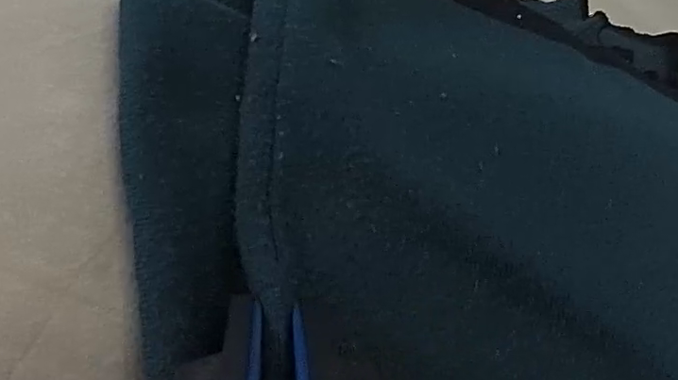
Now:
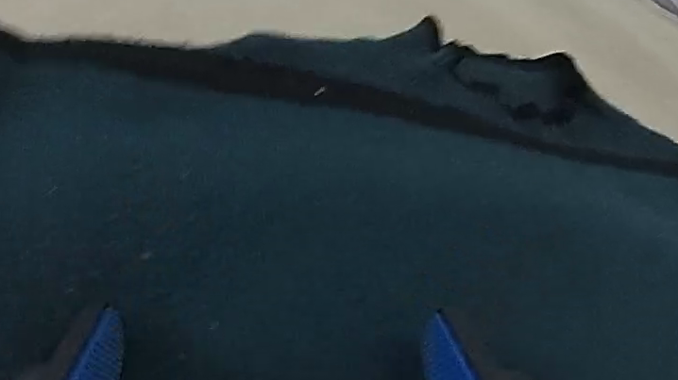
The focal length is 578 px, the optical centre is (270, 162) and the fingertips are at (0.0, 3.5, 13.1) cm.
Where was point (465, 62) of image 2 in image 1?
[606, 31]
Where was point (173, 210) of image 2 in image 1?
[447, 108]
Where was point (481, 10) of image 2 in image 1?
out of view
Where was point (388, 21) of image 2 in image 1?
out of view
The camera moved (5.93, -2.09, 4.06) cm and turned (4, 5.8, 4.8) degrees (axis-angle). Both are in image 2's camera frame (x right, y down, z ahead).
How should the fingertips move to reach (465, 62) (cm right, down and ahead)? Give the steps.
Match in image 1: (606, 31)
Lens distortion: too large to triangulate
Depth by eye ≈ 25.3 cm
Right of the camera ≈ 9.0 cm
Down from the camera ≈ -4.6 cm
From the fingertips = (right, down, depth) − fingertips = (9.0, -4.6, 25.3) − (0.0, 3.5, 13.1) = (9.0, -8.1, 12.2) cm
Between the fingers? no
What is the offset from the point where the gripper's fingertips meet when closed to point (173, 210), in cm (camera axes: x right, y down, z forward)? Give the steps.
Match in image 1: (447, 108)
Lens distortion: small
Corrected for the turn = (447, 108) rotated by (-4, -5.8, -4.8) degrees = (381, 138)
Shift in x = 381 − 173 = 208 px
Pixels from centre = 381 − 270 = 111 px
Depth = (focal length × move right − pixels from centre × move ahead) ÷ shift = (578 × 5.93 − 111 × 4.06) ÷ 208 = (3427.54 − 450.66) ÷ 208 = 2976.88 ÷ 208 = 14.3 cm
Right of the camera = (x − centre x) × depth ÷ focal length = (173 − 270) × 14.3 ÷ 578 = -2.4 cm
Down from the camera = (y − centre y) × depth ÷ focal length = (210 − 162) × 14.3 ÷ 578 = 1.2 cm
From the fingertips = (right, down, depth) − fingertips = (-2.4, 1.2, 14.3) − (0.0, 3.5, 13.1) = (-2.4, -2.3, 1.2) cm
Between the fingers? no
